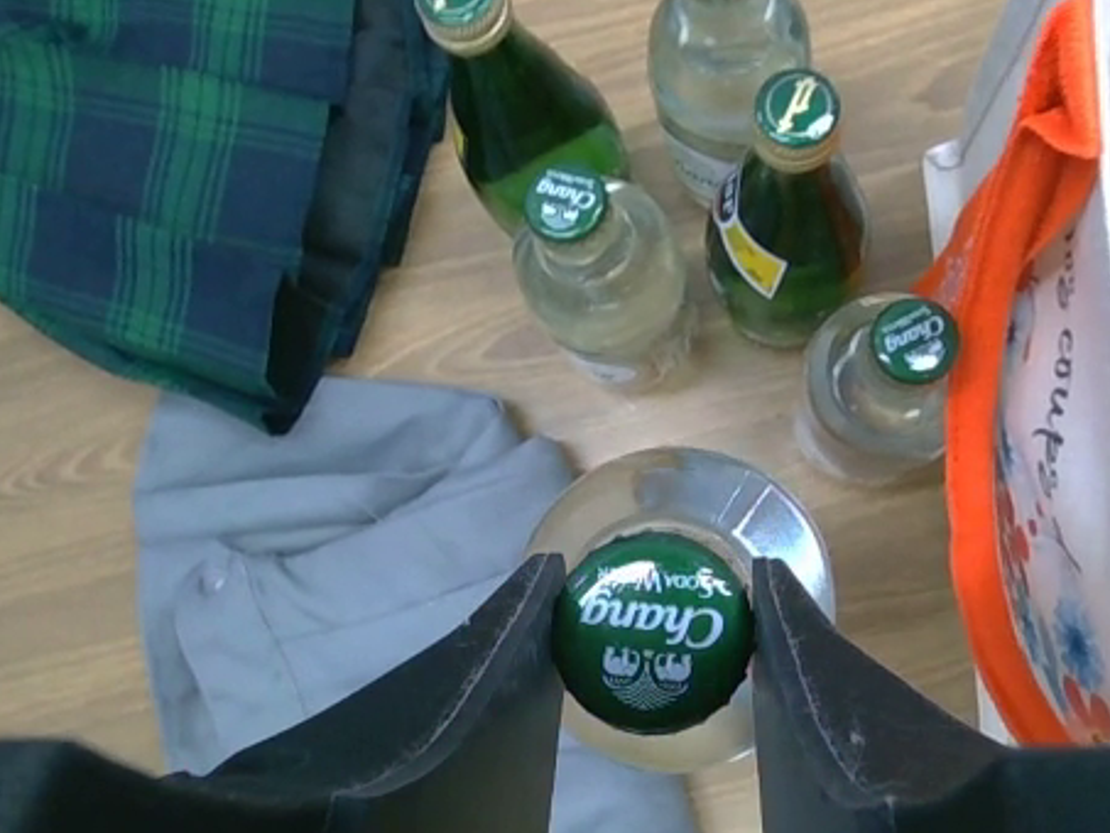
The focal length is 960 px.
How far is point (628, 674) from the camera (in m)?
0.10
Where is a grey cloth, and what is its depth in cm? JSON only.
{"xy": [309, 557], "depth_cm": 42.9}
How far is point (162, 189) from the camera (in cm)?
44.1
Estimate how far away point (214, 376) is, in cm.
43.4
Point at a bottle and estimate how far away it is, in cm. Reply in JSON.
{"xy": [728, 25], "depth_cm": 33.2}
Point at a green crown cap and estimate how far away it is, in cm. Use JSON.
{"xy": [653, 618], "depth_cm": 11.6}
